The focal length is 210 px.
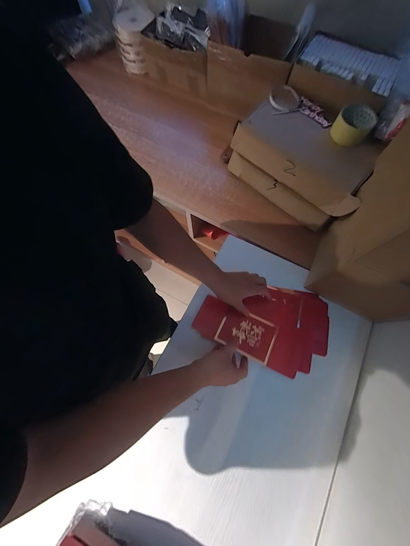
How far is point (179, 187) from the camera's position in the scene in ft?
2.002

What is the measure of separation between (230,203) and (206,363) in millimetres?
432

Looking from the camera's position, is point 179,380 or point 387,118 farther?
point 387,118

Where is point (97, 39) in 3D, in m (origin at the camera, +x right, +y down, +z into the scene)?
(-0.384, -0.834, 0.737)

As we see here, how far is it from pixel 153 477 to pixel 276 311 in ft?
1.343

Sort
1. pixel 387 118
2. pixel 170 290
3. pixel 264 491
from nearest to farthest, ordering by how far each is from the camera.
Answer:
pixel 264 491, pixel 387 118, pixel 170 290

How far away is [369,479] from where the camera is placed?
1.143ft

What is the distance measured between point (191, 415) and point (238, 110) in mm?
860

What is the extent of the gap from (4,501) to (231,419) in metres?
0.341

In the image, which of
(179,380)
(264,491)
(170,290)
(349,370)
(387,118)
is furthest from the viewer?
(170,290)

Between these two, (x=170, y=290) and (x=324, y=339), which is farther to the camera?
(x=170, y=290)

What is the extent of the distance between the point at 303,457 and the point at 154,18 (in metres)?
1.170

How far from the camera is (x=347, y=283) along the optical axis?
16.02 inches

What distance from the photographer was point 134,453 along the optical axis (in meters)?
0.403

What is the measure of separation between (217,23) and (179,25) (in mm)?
181

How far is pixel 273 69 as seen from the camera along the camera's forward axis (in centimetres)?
49.3

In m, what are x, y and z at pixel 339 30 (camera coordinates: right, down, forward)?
(0.319, -0.577, 0.492)

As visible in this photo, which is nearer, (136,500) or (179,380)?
(179,380)

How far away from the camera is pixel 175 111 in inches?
28.39

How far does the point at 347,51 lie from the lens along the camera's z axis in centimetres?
55.3

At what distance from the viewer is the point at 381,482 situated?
33.8 centimetres

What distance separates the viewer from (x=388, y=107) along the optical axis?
46.6 centimetres

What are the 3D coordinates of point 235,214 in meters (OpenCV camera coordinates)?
(0.084, -0.164, 0.582)
